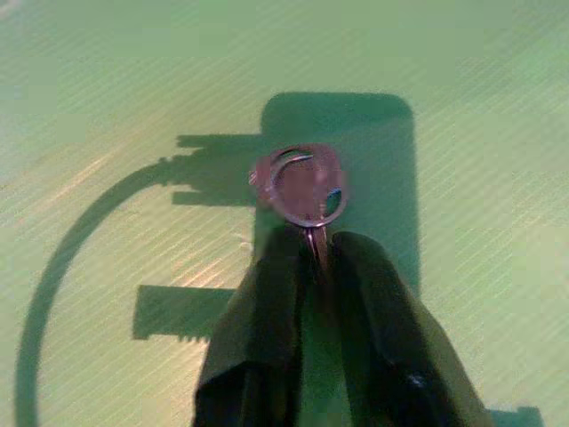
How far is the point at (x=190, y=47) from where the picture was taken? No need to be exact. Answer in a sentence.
Seen from the camera, the point at (x=190, y=47) lies at a depth of 0.12 m.
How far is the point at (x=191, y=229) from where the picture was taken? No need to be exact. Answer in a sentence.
Seen from the camera, the point at (x=191, y=229) lies at a depth of 0.11 m.
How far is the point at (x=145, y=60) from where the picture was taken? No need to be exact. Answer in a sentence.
Seen from the camera, the point at (x=145, y=60) lies at a depth of 0.12 m.
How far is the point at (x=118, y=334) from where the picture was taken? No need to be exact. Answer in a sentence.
Seen from the camera, the point at (x=118, y=334) lies at a depth of 0.11 m.
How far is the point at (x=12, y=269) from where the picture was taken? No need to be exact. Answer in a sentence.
Seen from the camera, the point at (x=12, y=269) lies at a depth of 0.11 m.
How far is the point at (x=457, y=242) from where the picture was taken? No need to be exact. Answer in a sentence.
Seen from the camera, the point at (x=457, y=242) lies at a depth of 0.11 m.
